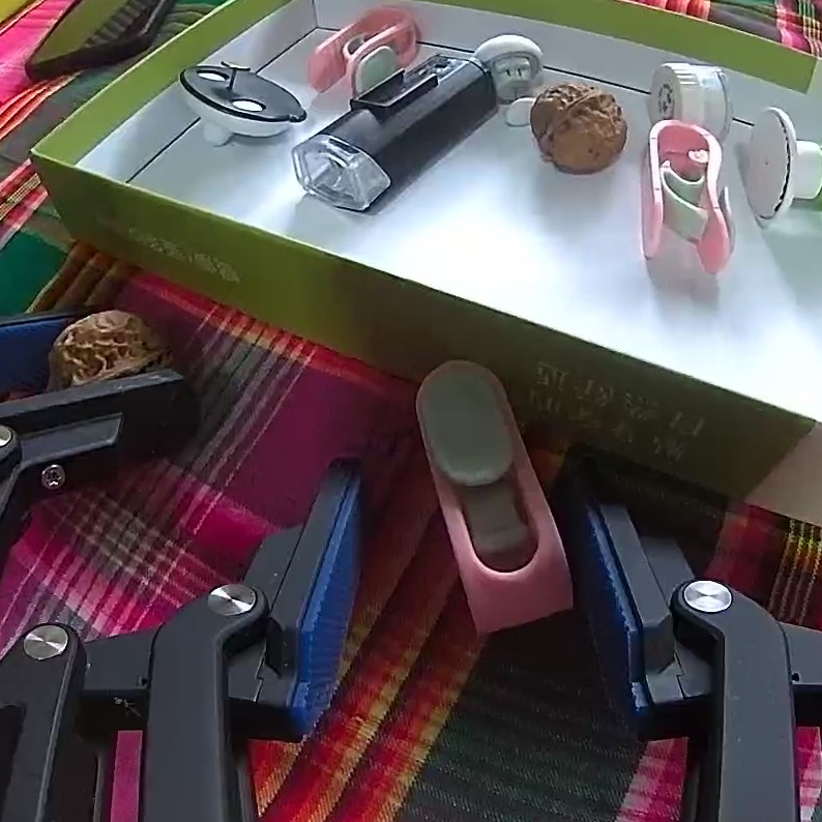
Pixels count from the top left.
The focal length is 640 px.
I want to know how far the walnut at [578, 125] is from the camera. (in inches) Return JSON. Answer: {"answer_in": 6.8}
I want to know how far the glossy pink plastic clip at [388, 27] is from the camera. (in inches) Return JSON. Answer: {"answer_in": 8.7}
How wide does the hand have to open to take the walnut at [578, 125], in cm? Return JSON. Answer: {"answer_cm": 2.9}
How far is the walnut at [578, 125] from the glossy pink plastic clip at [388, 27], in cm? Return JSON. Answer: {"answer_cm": 9.5}
